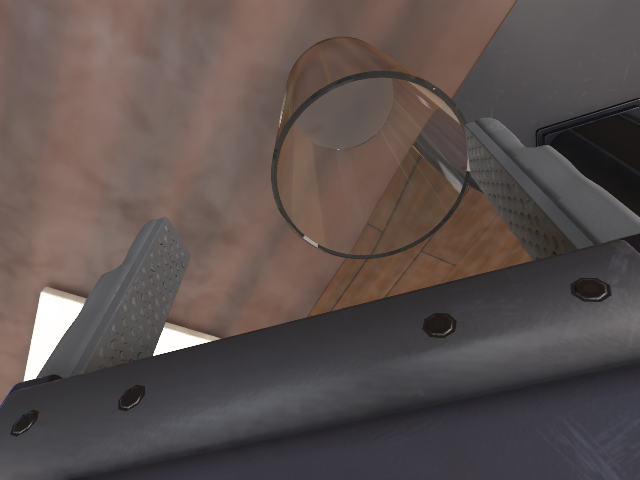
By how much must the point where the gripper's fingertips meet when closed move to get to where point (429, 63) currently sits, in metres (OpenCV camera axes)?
(0.063, -0.082, 0.079)

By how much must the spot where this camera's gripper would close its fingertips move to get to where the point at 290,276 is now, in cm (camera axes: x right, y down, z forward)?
(-2.0, 4.4, 15.9)

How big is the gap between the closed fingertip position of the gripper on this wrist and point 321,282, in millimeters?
171

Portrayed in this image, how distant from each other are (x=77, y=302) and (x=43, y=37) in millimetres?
180

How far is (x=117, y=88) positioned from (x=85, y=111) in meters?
0.025

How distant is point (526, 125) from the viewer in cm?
78.4

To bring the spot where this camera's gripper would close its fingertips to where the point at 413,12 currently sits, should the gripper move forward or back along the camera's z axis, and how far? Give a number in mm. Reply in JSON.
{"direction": "forward", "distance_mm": 65}

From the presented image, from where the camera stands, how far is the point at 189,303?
12.77 inches

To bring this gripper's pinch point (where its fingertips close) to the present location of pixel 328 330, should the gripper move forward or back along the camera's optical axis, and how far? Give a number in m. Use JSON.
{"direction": "back", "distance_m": 0.088}

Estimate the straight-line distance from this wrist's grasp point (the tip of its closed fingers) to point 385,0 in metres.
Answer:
0.128

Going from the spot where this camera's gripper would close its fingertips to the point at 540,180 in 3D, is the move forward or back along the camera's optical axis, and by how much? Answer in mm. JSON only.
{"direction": "back", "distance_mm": 54}

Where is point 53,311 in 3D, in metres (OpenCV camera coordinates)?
(-0.198, 0.053, 0.312)

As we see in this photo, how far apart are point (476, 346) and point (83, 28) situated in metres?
0.248

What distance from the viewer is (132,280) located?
12.8cm

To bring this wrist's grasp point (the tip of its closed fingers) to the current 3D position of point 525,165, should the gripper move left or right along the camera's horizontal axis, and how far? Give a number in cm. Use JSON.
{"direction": "right", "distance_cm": 5.5}

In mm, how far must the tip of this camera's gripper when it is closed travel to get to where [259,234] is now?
143

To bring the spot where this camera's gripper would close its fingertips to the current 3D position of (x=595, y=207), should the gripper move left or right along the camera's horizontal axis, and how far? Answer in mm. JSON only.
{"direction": "right", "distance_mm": 59}

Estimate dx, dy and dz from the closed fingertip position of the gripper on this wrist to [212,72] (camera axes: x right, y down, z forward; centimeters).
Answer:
(-5.7, -7.6, 7.6)

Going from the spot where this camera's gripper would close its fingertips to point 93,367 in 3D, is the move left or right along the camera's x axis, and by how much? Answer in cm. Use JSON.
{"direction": "left", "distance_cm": 5.4}

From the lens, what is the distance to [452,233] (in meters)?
1.224
